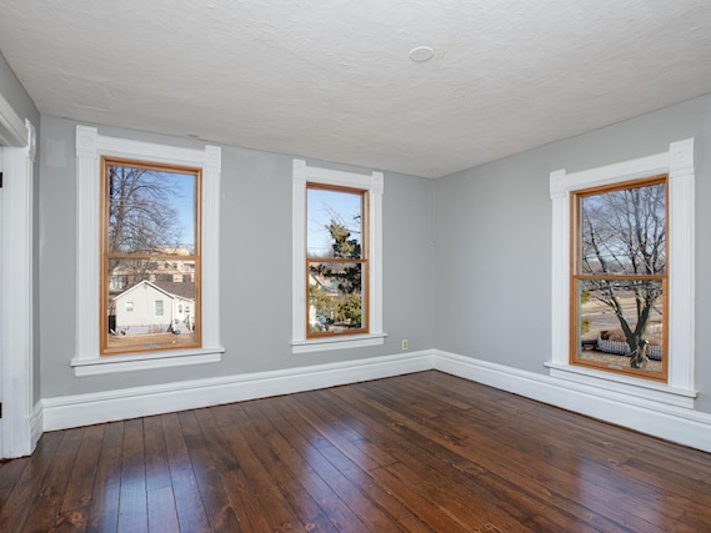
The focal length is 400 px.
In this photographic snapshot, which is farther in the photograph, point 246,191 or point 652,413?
point 246,191

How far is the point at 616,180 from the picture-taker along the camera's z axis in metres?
3.54

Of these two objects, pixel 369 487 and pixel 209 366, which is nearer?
pixel 369 487

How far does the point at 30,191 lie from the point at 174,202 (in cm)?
115

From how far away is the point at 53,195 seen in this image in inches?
133

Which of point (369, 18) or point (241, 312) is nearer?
point (369, 18)

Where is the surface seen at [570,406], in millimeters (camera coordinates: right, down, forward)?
(2067, 1346, 3846)

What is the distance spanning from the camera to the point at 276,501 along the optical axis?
233 centimetres

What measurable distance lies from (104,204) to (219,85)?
5.47 feet

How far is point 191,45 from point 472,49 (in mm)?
1663

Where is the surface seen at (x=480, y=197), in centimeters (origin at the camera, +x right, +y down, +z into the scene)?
(152, -84, 486)

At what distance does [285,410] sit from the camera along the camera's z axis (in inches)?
152

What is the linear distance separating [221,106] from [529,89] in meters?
2.34

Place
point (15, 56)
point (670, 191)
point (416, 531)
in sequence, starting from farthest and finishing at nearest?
point (670, 191) > point (15, 56) > point (416, 531)

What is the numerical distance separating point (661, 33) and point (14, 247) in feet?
14.2

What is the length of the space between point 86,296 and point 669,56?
15.3 feet

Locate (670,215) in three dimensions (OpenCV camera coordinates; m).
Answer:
(2.52, -0.41, 3.20)

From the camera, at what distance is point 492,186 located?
4.71m

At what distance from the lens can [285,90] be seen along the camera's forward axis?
115 inches

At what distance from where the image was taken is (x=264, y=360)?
169 inches

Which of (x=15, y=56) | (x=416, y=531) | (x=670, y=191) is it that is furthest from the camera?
(x=670, y=191)

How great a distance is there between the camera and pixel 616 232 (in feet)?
12.0

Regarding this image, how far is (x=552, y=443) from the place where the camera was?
10.2ft
